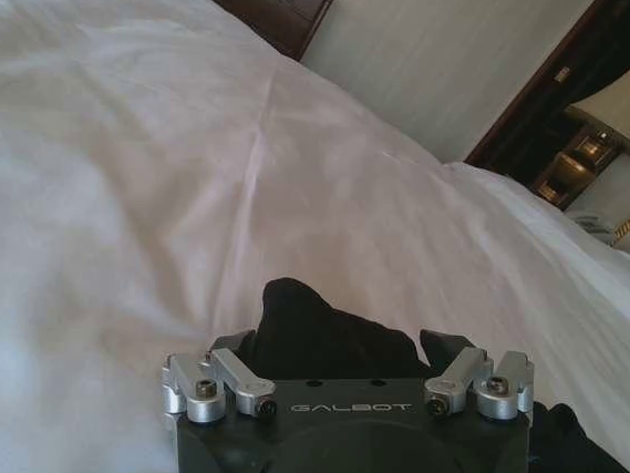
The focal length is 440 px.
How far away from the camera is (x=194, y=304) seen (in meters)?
0.22

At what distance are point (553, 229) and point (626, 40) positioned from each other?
8.652 ft

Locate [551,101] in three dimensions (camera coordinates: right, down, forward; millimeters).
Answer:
(1696, -967, 3115)

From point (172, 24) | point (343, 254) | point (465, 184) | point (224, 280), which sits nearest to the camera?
point (224, 280)

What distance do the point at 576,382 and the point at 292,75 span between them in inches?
27.81

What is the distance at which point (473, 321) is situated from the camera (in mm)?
416

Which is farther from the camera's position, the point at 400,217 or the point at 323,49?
the point at 323,49

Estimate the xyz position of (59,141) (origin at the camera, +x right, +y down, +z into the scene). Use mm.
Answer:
(-158, -59, 268)

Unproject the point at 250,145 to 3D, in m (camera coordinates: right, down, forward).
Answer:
(-0.063, -0.089, 0.431)

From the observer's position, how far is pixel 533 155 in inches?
129.30

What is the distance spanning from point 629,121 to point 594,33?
1410 millimetres

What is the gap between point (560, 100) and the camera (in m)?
3.10

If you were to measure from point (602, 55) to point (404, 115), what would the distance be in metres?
1.36

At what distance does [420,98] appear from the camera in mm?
3221

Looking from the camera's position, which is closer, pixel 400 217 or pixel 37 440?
pixel 37 440

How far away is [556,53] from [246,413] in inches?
142.39

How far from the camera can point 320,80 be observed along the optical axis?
3.417 ft

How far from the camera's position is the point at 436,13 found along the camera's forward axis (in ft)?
9.66

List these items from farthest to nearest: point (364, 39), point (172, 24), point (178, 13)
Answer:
point (364, 39) → point (178, 13) → point (172, 24)

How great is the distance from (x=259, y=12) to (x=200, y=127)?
7.628ft

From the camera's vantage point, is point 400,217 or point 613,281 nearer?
point 400,217

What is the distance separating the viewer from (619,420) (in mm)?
433

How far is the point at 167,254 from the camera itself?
9.32 inches
